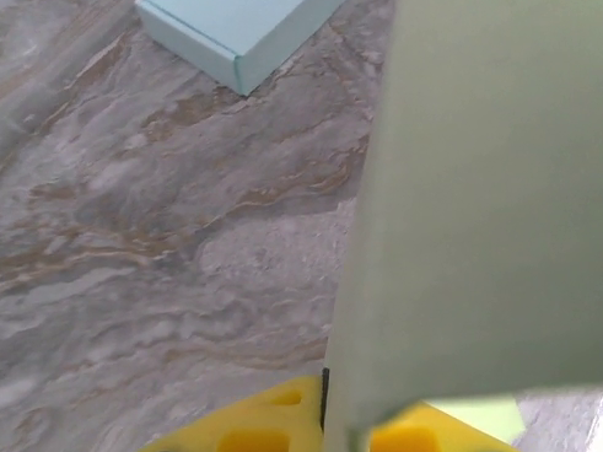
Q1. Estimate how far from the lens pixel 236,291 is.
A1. approx. 32.0 cm

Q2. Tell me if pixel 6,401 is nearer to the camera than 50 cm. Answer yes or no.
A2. yes

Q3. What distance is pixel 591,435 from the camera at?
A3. approx. 27.9 cm

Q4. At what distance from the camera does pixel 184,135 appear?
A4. approx. 37.0 cm

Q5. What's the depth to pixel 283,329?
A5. approx. 30.9 cm

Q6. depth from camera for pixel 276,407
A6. approx. 7.6 cm

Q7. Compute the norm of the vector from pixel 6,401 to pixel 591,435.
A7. approx. 35.1 cm

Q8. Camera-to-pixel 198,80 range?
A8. approx. 39.3 cm

